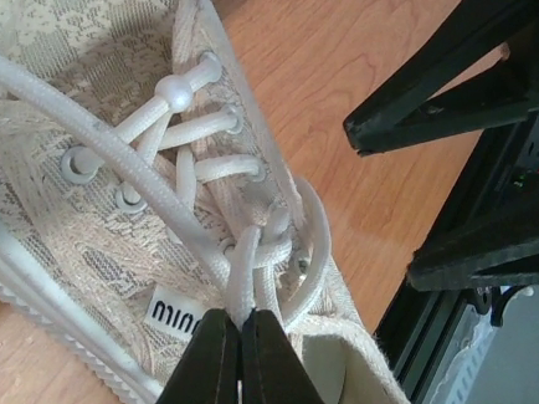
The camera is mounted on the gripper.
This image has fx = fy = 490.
Q: If the camera were pointing due south, would the white bead located at (174,90) be west or east of the shoe?
[A] east [B] west
A: B
Q: Numbering the items starting from the image's right edge, which gets number 1, the white bead located at (174,90) or the shoe?
[A] the white bead [B] the shoe
A: A
